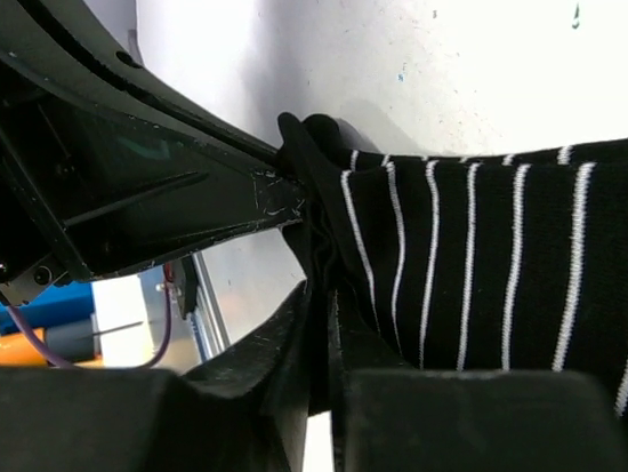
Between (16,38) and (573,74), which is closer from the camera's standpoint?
(573,74)

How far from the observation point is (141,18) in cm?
50.4

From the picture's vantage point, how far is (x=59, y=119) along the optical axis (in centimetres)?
14.7

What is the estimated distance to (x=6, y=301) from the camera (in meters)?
0.149

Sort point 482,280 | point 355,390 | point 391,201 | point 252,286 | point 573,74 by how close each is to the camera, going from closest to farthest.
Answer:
point 355,390 < point 573,74 < point 482,280 < point 391,201 < point 252,286

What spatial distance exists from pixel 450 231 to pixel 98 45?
130mm

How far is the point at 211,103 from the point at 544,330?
0.242 meters

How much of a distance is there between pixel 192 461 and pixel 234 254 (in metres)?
0.242

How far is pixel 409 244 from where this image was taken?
11.0 centimetres

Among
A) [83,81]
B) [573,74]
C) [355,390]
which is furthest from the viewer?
[83,81]

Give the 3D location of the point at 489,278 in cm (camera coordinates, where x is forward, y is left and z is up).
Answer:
(8.8, -3.5, -0.8)

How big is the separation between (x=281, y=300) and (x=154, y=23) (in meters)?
0.332

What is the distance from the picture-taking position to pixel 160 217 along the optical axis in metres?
0.159

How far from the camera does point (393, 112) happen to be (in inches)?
4.52

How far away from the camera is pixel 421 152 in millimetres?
107

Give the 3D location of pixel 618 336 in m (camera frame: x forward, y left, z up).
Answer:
(0.066, -0.047, -0.015)

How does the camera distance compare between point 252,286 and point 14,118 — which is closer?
point 14,118

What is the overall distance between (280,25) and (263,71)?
0.026 metres

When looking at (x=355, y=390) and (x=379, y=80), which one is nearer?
(x=355, y=390)

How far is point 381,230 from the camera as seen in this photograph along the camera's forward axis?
0.117m

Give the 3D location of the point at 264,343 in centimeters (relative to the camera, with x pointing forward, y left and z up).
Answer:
(9.2, 1.0, -2.2)

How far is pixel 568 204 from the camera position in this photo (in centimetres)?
7.0
